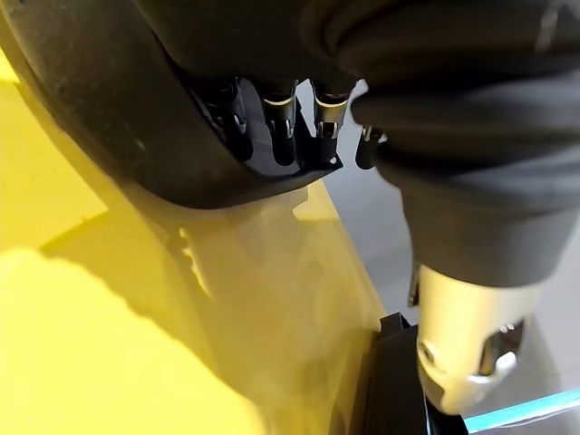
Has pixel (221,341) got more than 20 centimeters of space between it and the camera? nope
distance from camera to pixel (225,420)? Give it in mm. Pixel (225,420) sits about 112 millimeters away.
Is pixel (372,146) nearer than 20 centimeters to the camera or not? yep
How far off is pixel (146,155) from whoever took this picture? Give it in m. Its depth is about 0.109 meters.
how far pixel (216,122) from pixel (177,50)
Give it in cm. My estimate is 4.1 centimeters.
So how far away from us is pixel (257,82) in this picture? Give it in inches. Pixel (257,82) sits about 3.9 inches away.
